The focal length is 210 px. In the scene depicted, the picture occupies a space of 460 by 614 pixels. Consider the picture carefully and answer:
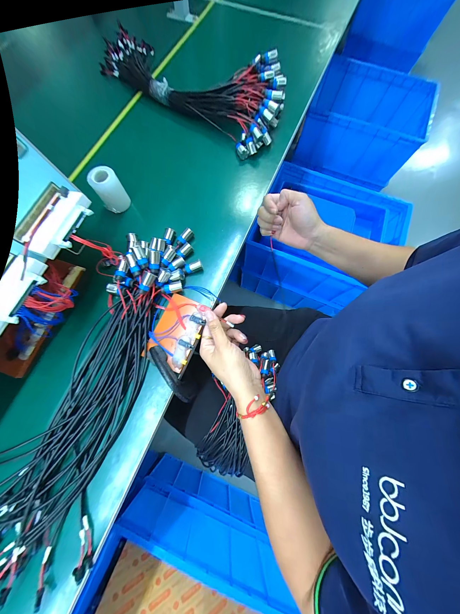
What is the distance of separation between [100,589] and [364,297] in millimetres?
1078

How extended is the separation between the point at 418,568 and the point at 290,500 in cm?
15.6

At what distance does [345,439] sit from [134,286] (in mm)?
352

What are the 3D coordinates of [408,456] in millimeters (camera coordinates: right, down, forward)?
(129, 108, 149)

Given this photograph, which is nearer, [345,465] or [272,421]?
[345,465]

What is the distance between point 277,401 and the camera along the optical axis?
16.17 inches

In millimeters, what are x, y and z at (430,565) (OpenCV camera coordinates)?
(117, 151, 121)

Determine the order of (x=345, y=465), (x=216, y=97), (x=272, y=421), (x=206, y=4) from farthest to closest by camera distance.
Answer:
1. (x=206, y=4)
2. (x=216, y=97)
3. (x=272, y=421)
4. (x=345, y=465)

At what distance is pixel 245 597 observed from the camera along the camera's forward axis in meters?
0.480

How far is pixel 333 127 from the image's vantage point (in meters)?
0.927

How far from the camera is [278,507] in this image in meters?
0.250

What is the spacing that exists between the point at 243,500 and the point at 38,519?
720 mm

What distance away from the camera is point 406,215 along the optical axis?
80.0cm

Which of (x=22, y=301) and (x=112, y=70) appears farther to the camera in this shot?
(x=112, y=70)

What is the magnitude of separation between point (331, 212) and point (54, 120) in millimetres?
980

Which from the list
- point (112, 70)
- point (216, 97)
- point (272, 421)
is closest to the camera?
point (272, 421)

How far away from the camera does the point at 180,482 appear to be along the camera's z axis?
77.8 cm

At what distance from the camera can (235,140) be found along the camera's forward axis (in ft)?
1.533

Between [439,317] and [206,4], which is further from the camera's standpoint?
[206,4]

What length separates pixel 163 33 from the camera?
0.689m

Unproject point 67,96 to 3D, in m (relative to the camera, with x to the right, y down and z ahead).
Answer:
(-0.450, -0.583, 0.575)

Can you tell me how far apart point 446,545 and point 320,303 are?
2.870 feet

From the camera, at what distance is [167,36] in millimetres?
687
